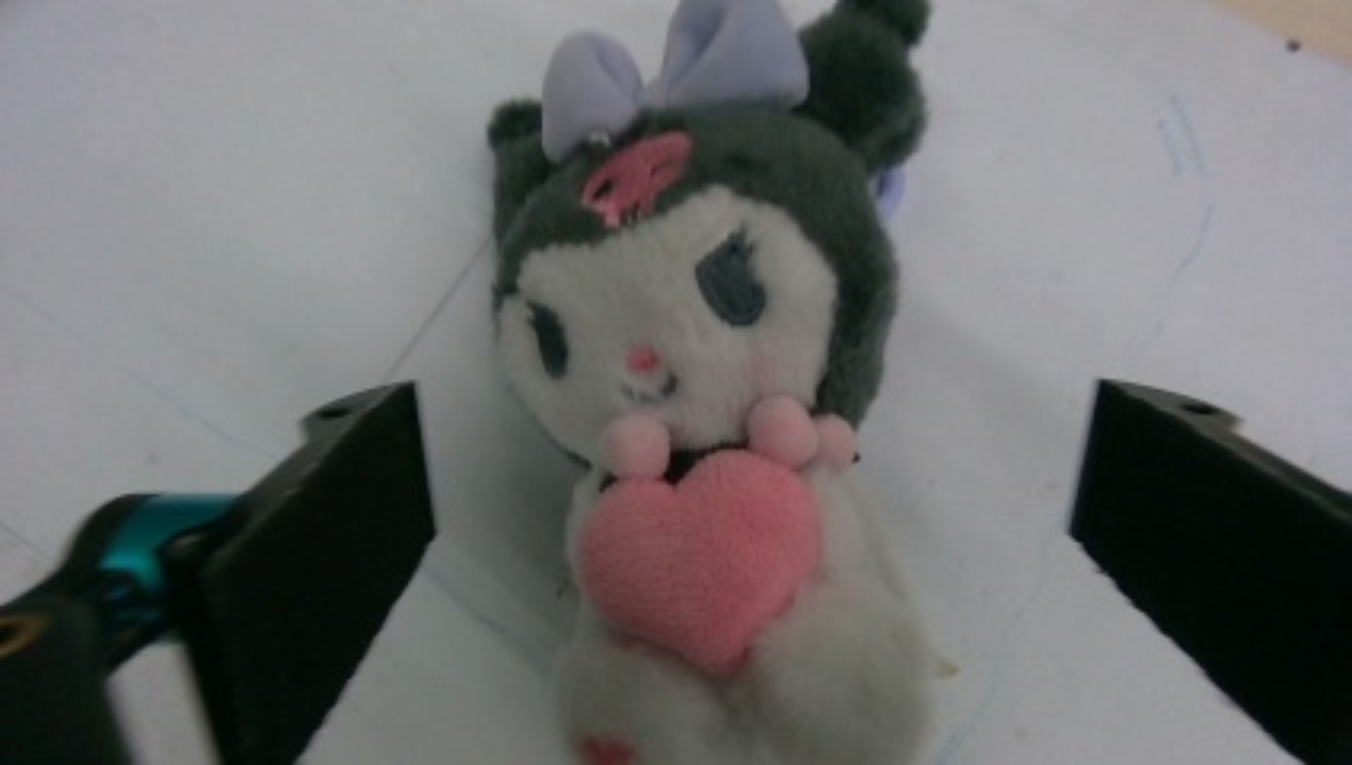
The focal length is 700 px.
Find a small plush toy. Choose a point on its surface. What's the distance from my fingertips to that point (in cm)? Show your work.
Where the fingertips would meet: pixel (730, 422), depth ~ 11.2 cm
Small plush toy: pixel (696, 285), depth ~ 9.0 cm
Forward = object depth - fingertip depth = 9.0 - 11.2 = -2.2 cm
Right of the fingertips ~ -0.6 cm
Down from the fingertips ~ -1.9 cm
Total distance = sqrt(forward**2 + right**2 + down**2) = sqrt((-2.2)**2 + (-0.6)**2 + (-1.9)**2) = 3.0 cm
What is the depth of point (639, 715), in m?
0.081
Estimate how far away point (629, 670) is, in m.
0.082
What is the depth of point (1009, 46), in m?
0.161
